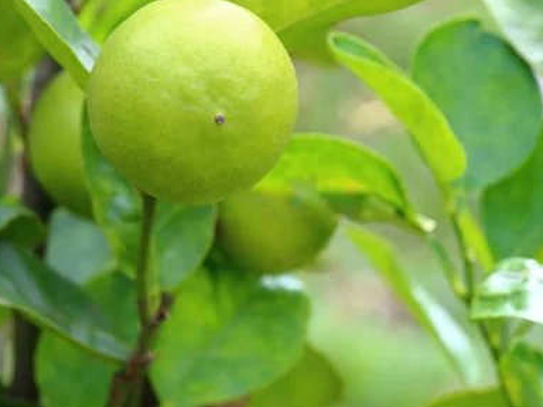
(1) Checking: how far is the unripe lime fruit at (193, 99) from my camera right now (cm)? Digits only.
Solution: 31.5
